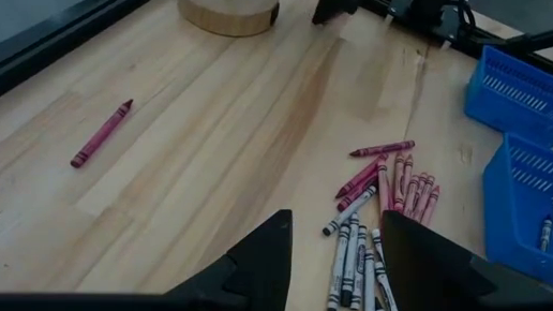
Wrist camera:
If the wrist camera were aimed at the grey crayon @ <356, 302>, which way should it pan to aim at the maroon crayon @ <106, 130>, left or right?
(A) right
(B) left
(B) left
Suppose the robot spins its wrist half a turn around the camera's viewing axis. Would the grey crayon @ <356, 302> then appear left or right of the maroon crayon @ <106, 130>?
(A) right
(B) left
(B) left
If you spun the picture half a turn, which of the grey-white crayon @ <332, 226> or the grey crayon @ <356, 302> would sit lower in the frame?
(A) the grey crayon
(B) the grey-white crayon
(B) the grey-white crayon
If you spun the picture half a turn, which of the maroon crayon @ <106, 130> or the grey-white crayon @ <332, 226> would sit lower in the frame?
(A) the grey-white crayon
(B) the maroon crayon
(B) the maroon crayon
